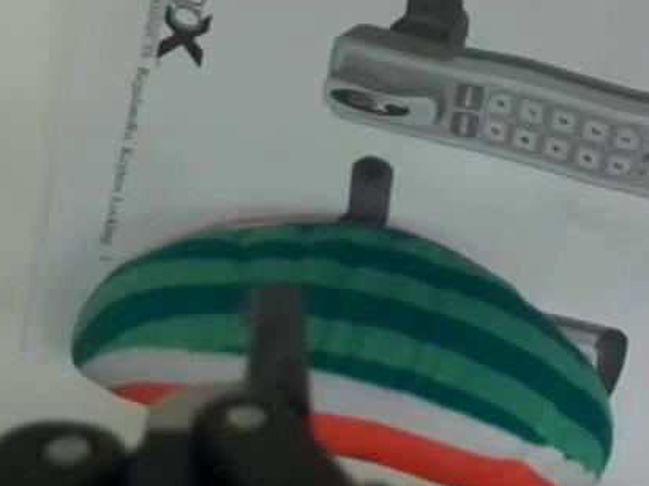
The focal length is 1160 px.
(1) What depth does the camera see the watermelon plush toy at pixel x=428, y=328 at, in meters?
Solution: approx. 0.258 meters
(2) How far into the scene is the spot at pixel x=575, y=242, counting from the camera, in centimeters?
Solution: approx. 29.6 centimeters
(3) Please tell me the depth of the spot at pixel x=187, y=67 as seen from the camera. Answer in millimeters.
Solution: approx. 281 millimeters
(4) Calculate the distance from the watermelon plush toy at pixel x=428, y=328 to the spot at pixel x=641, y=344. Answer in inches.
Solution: approx. 3.1 inches
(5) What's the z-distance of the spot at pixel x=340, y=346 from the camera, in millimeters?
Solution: approx. 250 millimeters
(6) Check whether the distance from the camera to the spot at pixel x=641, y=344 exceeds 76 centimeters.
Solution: no
